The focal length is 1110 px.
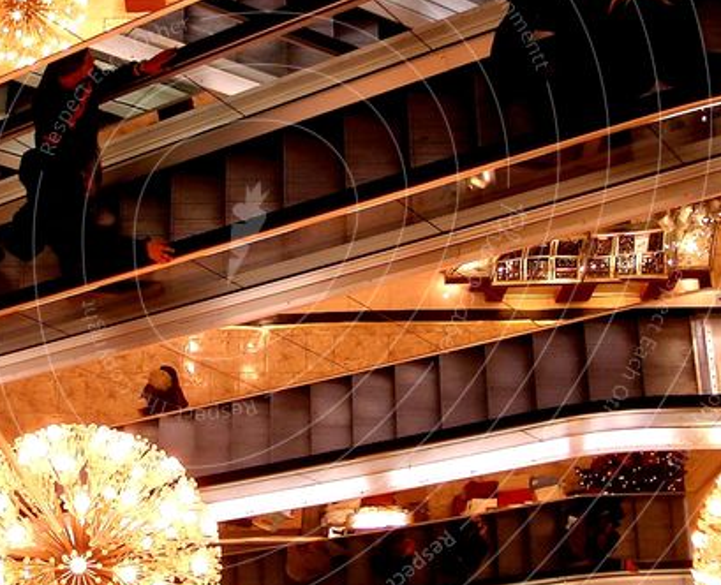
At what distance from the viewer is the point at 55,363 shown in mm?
8765

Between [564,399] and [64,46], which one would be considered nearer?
[64,46]

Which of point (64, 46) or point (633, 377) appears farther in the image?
point (633, 377)

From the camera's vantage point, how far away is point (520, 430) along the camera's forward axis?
9.15m

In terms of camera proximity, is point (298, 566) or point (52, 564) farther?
point (298, 566)

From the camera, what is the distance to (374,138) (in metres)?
7.93

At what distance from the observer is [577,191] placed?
766cm

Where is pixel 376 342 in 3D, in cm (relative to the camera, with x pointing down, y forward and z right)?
(52, 1159, 16)

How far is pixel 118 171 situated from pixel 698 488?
6394mm

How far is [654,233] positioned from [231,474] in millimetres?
4347

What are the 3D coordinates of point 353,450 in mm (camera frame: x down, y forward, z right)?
(1310, 9246, -66)

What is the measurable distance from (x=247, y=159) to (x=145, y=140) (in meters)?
0.85

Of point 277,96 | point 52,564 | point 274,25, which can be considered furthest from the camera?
point 277,96

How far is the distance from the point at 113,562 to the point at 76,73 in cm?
387

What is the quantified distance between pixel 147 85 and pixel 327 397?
11.0 feet

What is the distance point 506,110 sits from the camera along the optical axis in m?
7.50

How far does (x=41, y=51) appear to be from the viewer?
7990mm

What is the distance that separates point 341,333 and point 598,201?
452cm

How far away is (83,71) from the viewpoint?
757 cm

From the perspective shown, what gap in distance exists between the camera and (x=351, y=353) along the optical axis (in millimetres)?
11521

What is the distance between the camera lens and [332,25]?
8.29 m

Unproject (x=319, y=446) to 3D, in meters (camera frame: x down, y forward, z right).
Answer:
(1.36, 9.78, -0.36)

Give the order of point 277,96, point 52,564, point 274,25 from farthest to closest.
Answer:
point 277,96, point 274,25, point 52,564
